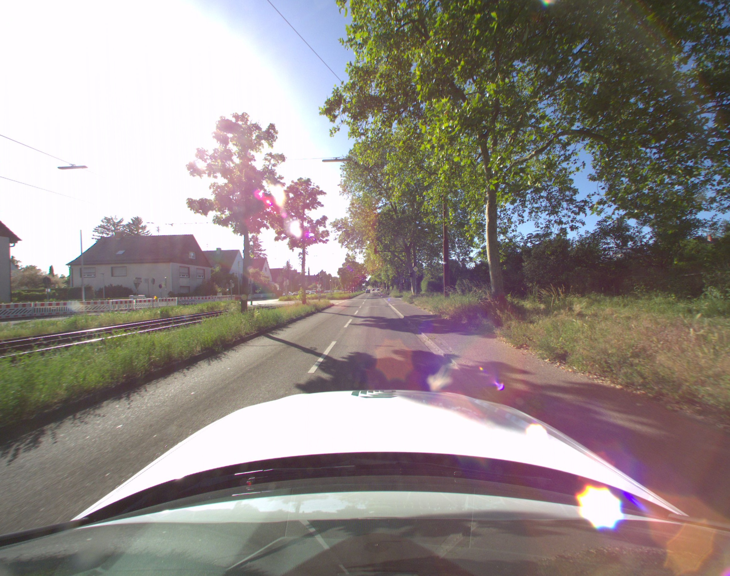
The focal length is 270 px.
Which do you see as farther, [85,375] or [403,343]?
[403,343]

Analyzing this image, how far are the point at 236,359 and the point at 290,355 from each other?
1.18 m

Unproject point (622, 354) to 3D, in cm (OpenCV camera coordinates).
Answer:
(376, 100, 407)

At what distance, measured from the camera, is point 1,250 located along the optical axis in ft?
73.7

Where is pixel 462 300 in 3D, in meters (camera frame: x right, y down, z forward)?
(4.29, 0.63, 12.65)

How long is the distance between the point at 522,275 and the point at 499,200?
15.3 m

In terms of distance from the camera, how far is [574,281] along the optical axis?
1399 centimetres

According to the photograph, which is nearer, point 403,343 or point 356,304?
point 403,343

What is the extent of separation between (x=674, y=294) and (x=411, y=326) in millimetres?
9022

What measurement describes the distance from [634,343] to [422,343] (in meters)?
4.19

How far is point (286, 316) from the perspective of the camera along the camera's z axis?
12974mm

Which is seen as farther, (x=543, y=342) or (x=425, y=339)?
(x=425, y=339)

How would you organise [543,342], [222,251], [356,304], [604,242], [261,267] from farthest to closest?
[261,267] → [222,251] → [356,304] → [604,242] → [543,342]

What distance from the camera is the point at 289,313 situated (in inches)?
539

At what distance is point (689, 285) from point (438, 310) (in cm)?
916

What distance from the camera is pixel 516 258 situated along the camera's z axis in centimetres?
1965

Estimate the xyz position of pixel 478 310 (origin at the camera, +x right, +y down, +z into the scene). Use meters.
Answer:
(3.46, 0.75, 8.74)

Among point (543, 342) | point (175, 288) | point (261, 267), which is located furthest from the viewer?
point (261, 267)

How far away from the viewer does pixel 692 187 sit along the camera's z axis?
7488 millimetres

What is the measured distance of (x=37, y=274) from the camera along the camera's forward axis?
42012 mm

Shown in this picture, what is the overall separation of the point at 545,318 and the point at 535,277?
1271 cm

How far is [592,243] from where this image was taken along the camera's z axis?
15.3 m

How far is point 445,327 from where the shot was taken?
956 centimetres
